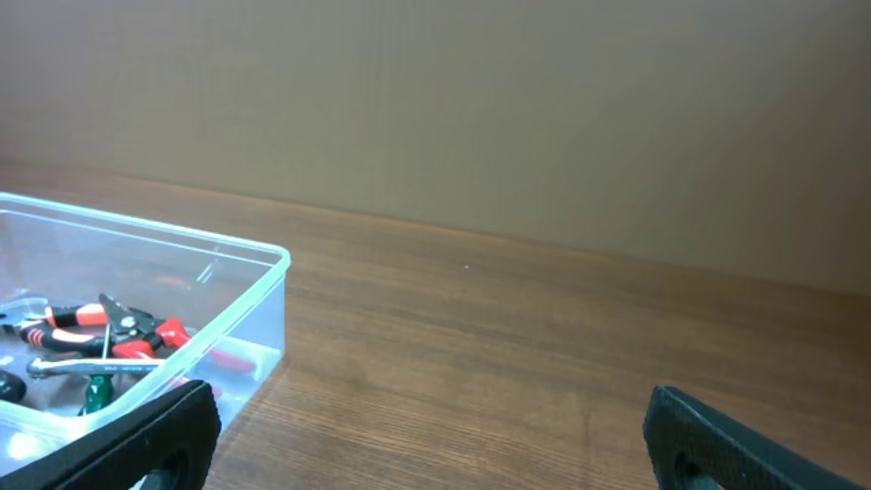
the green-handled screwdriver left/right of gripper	left
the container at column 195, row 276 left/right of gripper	left
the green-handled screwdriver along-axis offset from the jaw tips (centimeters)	16
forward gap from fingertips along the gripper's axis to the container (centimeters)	25
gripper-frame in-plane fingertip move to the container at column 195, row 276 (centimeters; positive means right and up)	-20, -11
